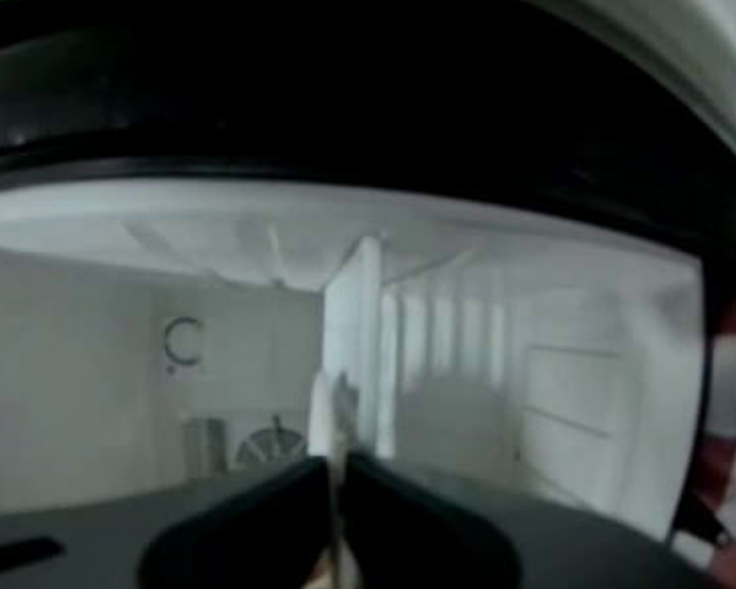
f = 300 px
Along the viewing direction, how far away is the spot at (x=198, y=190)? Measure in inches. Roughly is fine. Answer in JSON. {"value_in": 3}
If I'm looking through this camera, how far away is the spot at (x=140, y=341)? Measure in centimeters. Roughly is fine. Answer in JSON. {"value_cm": 22}
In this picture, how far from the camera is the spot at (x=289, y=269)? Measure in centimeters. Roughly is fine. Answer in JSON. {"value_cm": 16}
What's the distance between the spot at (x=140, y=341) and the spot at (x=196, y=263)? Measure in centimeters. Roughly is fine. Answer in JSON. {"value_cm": 15}
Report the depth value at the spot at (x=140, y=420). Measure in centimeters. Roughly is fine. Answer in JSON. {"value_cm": 22}
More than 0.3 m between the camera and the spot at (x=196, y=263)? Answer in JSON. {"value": false}
